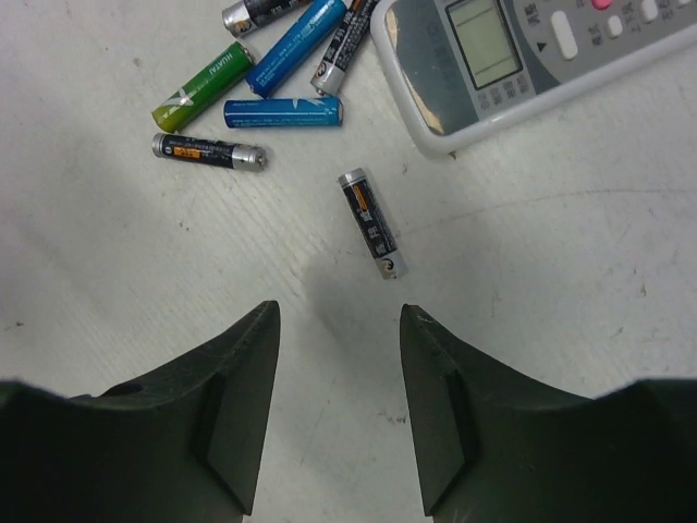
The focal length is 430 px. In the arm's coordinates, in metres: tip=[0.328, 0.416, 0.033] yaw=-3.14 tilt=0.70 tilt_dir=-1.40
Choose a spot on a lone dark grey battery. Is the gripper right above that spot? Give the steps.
Lone dark grey battery: pixel (369, 223)
Where the gripper would land: (347, 295)
Gap right in the image: about 0.009 m
Gap up in the image: about 0.030 m
Image right, in the arm's axes = (cos(yaw), sin(yaw)) = (cos(-3.14), sin(-3.14)) = (-1.000, -0.002)
Image up, in the arm's axes = (-sin(yaw), cos(yaw)) = (0.002, -1.000)
Move = gap right * image right + gap up * image up = 0.009 * (-1.000, -0.002) + 0.030 * (0.002, -1.000) = (-0.009, -0.030) m
Goal = tip + move = (0.328, 0.416) + (-0.009, -0.030) = (0.319, 0.386) m
Length of the move = sqrt((-0.009)^2 + (-0.030)^2) = 0.031 m
Lined up (within 0.02 m)? 0.031 >= 0.02, so no
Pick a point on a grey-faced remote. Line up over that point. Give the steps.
Grey-faced remote: pixel (512, 56)
Where the gripper would land: (347, 295)
Gap right in the image: about 0.054 m
Gap up in the image: about 0.085 m
Image right, in the arm's axes = (cos(yaw), sin(yaw)) = (cos(-3.14), sin(-3.14)) = (-1.000, -0.002)
Image up, in the arm's axes = (-sin(yaw), cos(yaw)) = (0.002, -1.000)
Move = gap right * image right + gap up * image up = 0.054 * (-1.000, -0.002) + 0.085 * (0.002, -1.000) = (-0.054, -0.085) m
Goal = tip + move = (0.328, 0.416) + (-0.054, -0.085) = (0.274, 0.331) m
Length of the move = sqrt((-0.054)^2 + (-0.085)^2) = 0.101 m
Lined up before moving (within 0.02 m)? 0.101 >= 0.02, so no
